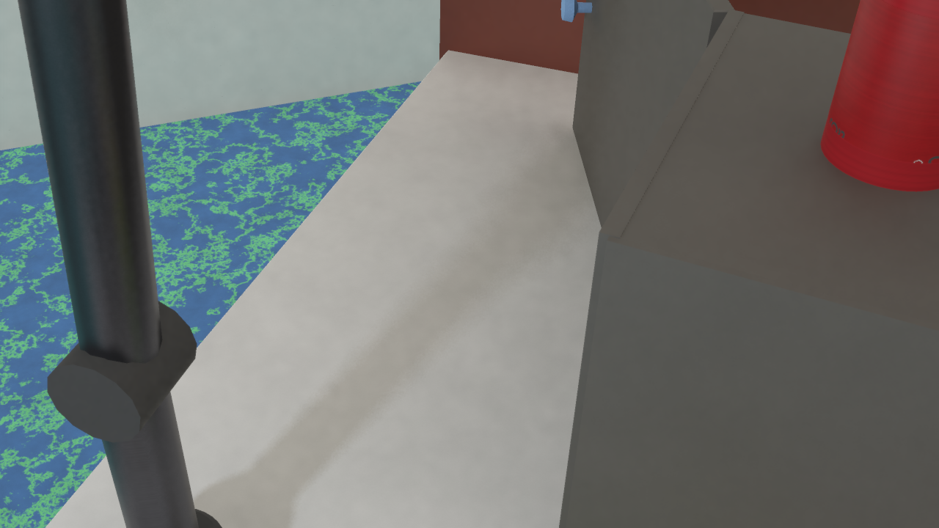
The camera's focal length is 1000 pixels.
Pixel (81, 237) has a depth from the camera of 17.4 inches.
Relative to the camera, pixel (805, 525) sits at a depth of 18.0 inches.
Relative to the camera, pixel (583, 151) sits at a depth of 40.8 inches.
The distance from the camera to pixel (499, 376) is 31.1 inches.
